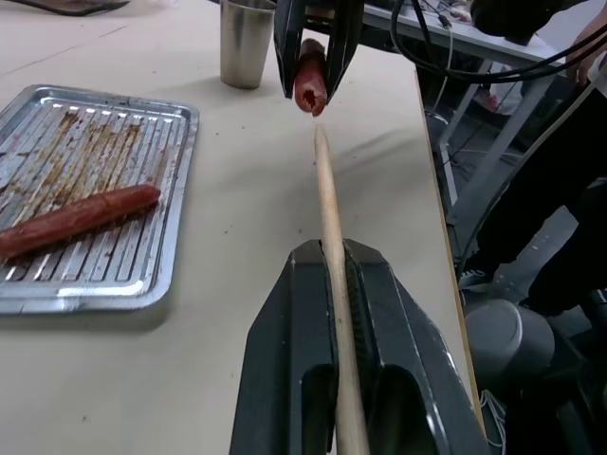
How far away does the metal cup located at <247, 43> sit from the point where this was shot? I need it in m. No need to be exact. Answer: 0.38
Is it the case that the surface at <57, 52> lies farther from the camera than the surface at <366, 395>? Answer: Yes
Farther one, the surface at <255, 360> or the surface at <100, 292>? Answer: surface at <100, 292>
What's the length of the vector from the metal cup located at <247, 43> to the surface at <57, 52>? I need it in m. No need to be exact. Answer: 0.20
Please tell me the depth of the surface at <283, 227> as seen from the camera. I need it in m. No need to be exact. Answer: 0.25
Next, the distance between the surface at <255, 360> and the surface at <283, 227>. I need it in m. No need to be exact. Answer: 0.19
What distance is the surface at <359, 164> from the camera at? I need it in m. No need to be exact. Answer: 0.34
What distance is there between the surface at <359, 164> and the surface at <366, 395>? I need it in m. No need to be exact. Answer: 0.30
